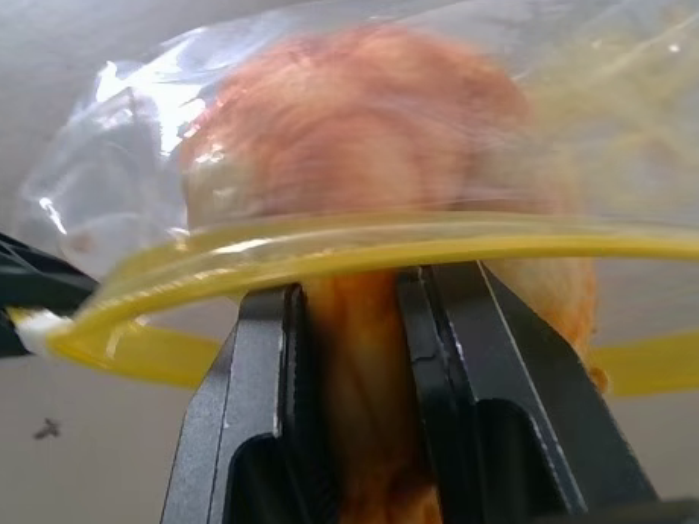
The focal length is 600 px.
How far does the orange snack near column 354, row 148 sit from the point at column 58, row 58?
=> About 20.4 centimeters apart.
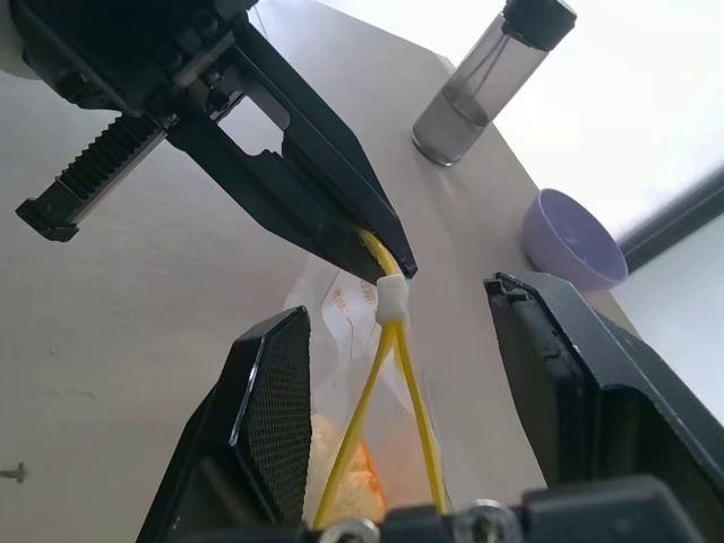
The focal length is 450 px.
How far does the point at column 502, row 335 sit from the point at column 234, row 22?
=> About 9.5 centimeters apart.
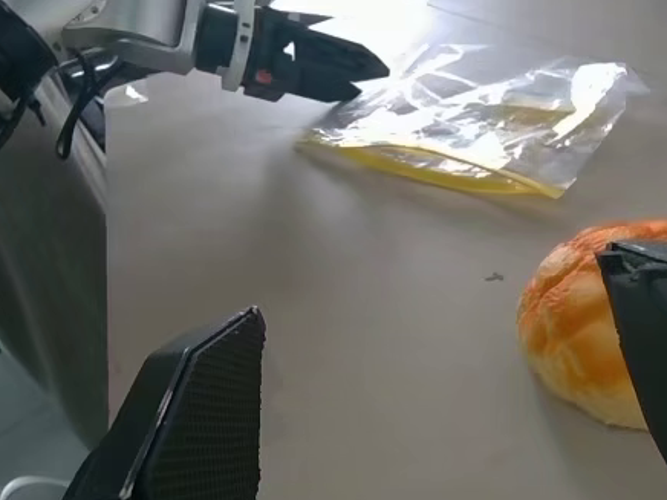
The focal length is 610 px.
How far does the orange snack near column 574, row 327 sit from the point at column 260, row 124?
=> About 34.4 centimeters apart.
